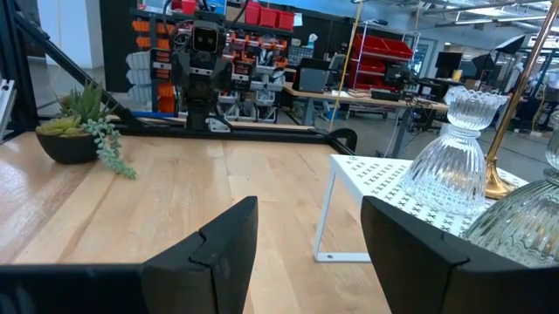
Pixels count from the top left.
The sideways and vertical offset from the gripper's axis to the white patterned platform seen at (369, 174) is 7.6cm to the right and 5.7cm down.
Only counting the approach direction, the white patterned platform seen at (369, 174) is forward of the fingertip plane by 15.9cm.
